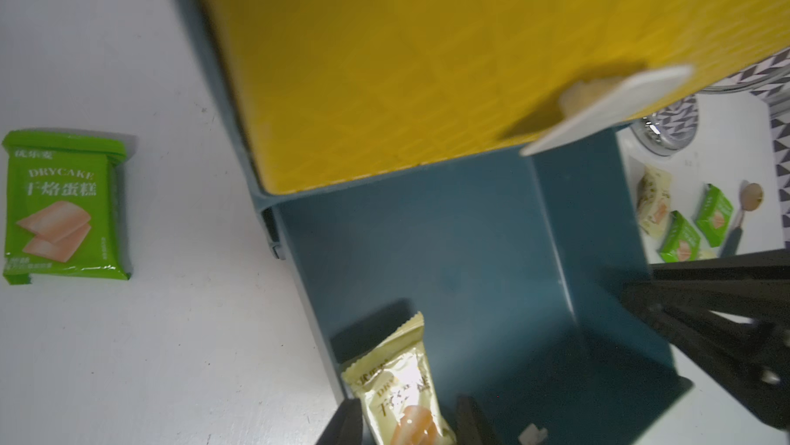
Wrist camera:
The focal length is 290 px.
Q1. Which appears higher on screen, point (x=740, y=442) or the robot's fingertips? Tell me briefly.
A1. In the photo, the robot's fingertips appear higher than point (x=740, y=442).

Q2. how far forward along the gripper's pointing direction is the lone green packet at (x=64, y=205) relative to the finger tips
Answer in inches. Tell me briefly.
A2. 3.8 inches along the approach axis.

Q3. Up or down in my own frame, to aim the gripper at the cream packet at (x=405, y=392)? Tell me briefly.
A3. Move down.

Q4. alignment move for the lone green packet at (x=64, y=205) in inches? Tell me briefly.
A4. Approximately 7.4 inches left and 0.9 inches up.

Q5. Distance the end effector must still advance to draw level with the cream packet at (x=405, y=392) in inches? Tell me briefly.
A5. It's 1.7 inches.

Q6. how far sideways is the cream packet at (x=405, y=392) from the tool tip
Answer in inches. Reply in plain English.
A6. 0.4 inches right to line up with the cream packet at (x=405, y=392).

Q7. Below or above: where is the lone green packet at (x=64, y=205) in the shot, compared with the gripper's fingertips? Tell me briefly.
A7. In the shot, the lone green packet at (x=64, y=205) is above the gripper's fingertips.

